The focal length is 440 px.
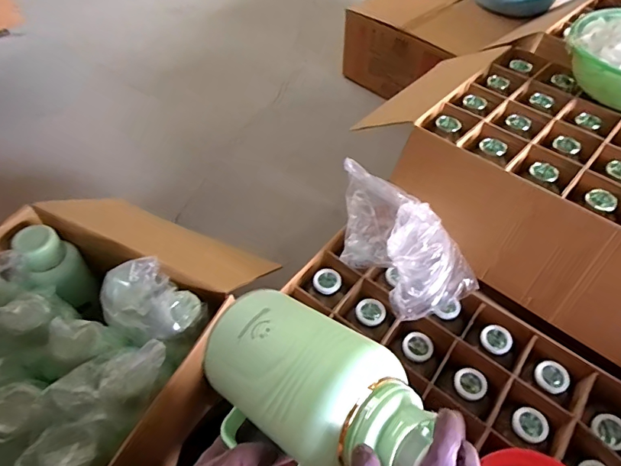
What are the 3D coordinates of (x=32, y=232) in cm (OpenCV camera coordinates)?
(-55.1, -0.1, 88.7)

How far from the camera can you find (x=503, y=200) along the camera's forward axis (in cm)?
89.0

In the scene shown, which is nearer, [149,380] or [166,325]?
[149,380]

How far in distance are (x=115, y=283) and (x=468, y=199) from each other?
2.350 feet

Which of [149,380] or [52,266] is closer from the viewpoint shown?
[149,380]

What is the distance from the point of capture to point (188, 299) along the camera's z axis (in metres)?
0.810

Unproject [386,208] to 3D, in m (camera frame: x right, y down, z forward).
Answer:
(0.171, -0.056, 0.987)

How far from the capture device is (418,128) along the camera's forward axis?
36.70 inches

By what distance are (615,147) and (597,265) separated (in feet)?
0.993

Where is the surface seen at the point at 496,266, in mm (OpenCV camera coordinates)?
(390, 71, 908)

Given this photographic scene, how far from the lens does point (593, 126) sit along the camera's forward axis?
3.162 ft

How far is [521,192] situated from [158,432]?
0.803 meters

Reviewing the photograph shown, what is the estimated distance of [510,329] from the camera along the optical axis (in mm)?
866

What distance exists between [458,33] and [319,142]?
607 mm

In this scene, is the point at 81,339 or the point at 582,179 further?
the point at 582,179

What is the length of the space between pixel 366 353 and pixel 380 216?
62.1 centimetres

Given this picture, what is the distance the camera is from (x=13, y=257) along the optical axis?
0.824 m

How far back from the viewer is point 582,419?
0.790 m

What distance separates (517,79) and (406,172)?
1.317 feet

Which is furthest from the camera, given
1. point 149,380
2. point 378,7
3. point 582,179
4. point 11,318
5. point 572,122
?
point 378,7

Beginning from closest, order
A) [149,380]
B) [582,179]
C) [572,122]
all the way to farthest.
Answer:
[149,380], [582,179], [572,122]

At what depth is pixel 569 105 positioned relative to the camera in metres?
1.005

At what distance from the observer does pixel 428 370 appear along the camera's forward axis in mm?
844
